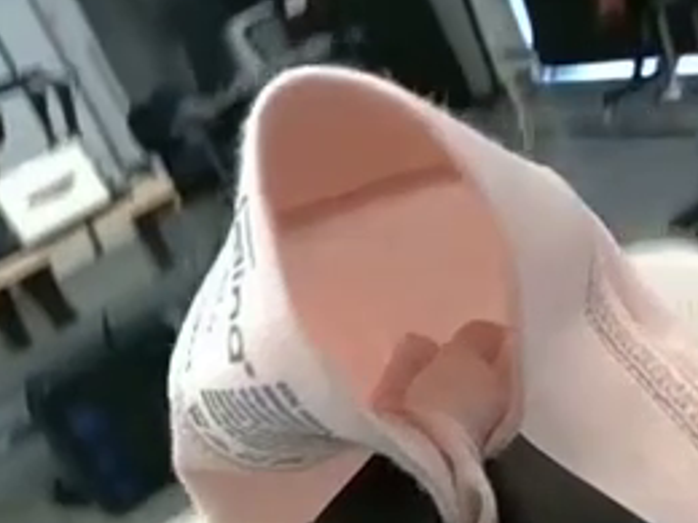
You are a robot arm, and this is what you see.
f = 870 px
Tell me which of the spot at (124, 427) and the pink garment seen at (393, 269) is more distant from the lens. the spot at (124, 427)
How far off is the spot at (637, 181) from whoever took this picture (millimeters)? 3475 millimeters
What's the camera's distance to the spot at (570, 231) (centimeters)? 11.4 centimeters
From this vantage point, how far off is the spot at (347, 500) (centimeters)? 8.0 centimeters
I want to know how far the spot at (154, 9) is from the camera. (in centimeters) 353.0 centimeters
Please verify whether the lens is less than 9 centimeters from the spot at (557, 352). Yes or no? no
